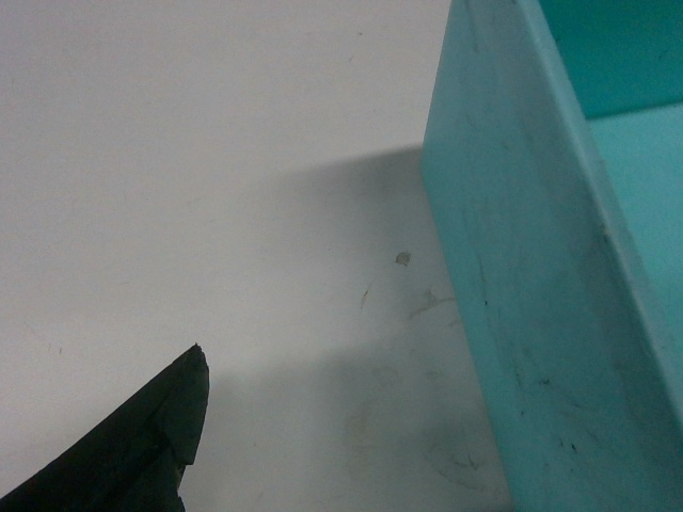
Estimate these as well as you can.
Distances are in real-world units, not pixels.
Prompt: Distance between point column 368, row 277 and point column 240, row 398 please
Answer in a sentence.
Response: Point column 368, row 277 and point column 240, row 398 are 60 millimeters apart.

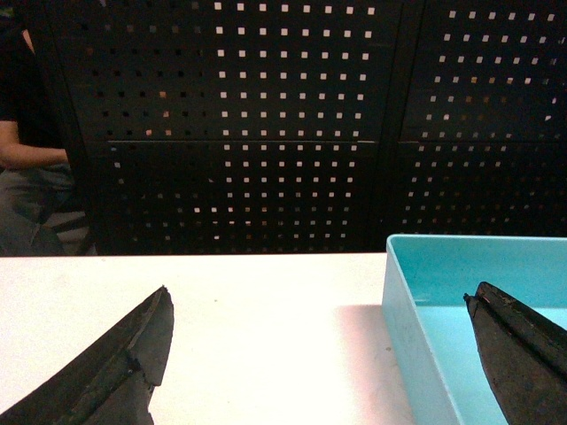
Prompt: Distance between point column 106, row 346 and point column 283, row 166 please
Answer in a sentence.
Response: Point column 106, row 346 and point column 283, row 166 are 686 millimeters apart.

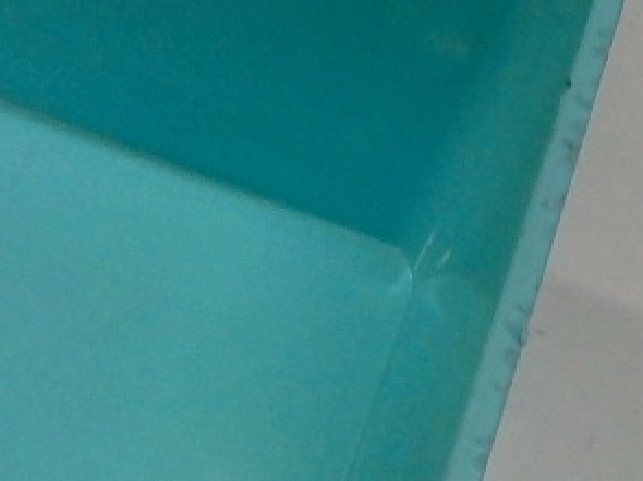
Prompt: Distance between point column 123, row 349 and point column 16, row 403 please
Answer in a sentence.
Response: Point column 123, row 349 and point column 16, row 403 are 23 millimeters apart.

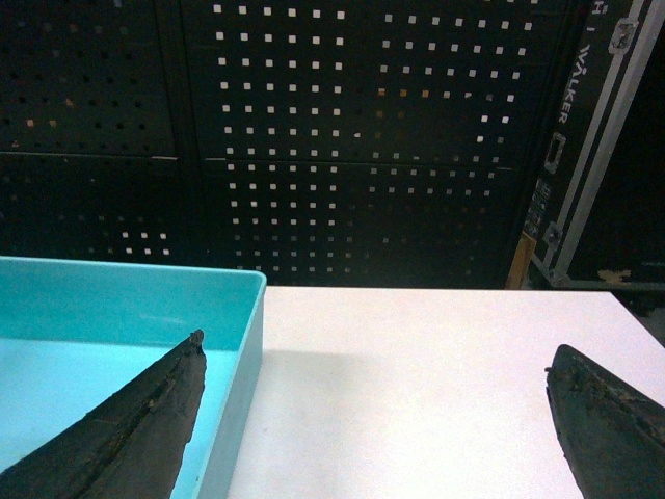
Prompt: Distance between point column 244, row 288 and point column 14, row 239 please
Answer in a sentence.
Response: Point column 244, row 288 and point column 14, row 239 are 688 millimeters apart.

